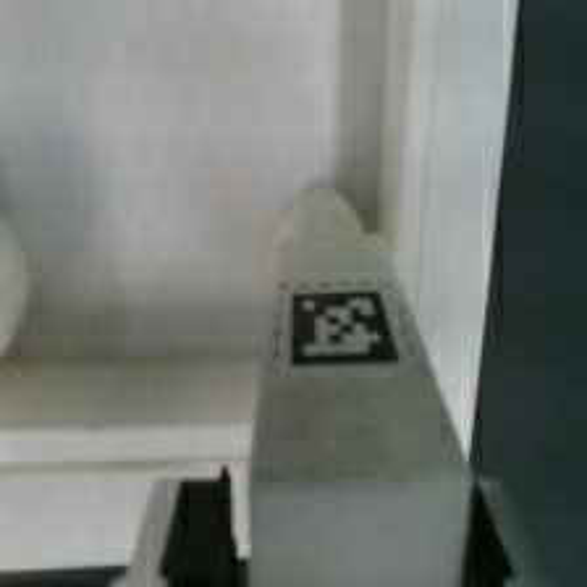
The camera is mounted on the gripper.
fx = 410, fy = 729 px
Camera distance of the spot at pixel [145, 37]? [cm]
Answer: It's 12.8 cm away.
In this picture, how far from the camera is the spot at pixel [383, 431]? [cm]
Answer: Looks like 6.5 cm.
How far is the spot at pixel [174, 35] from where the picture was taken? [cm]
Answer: It's roughly 12.8 cm from the lens.
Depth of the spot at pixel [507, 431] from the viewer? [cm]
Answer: Roughly 16.5 cm.
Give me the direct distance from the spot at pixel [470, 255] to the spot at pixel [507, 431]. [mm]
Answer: My estimate is 68 mm.
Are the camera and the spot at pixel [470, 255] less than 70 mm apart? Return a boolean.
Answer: False
